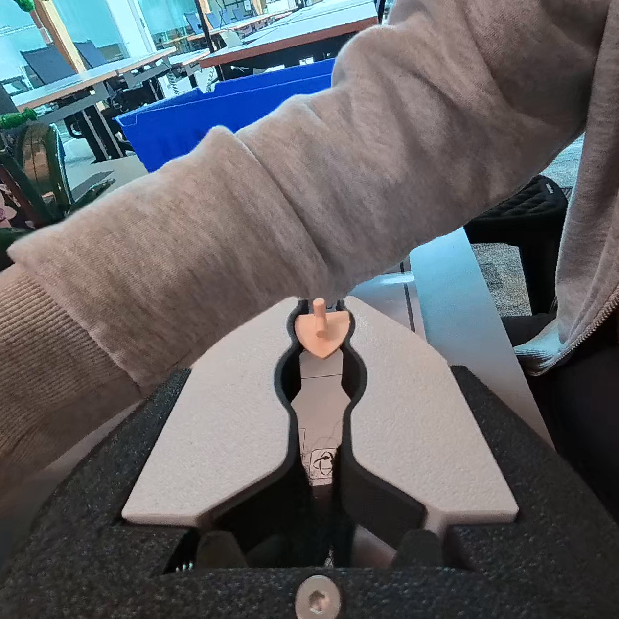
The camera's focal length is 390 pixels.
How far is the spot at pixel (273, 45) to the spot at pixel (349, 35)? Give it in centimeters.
33
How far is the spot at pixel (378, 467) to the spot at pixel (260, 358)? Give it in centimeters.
4
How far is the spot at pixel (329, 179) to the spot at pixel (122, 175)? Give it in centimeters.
67
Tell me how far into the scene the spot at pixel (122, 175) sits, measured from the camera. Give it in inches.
29
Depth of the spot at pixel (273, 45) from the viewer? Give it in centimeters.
159
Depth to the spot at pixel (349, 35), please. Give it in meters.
1.67
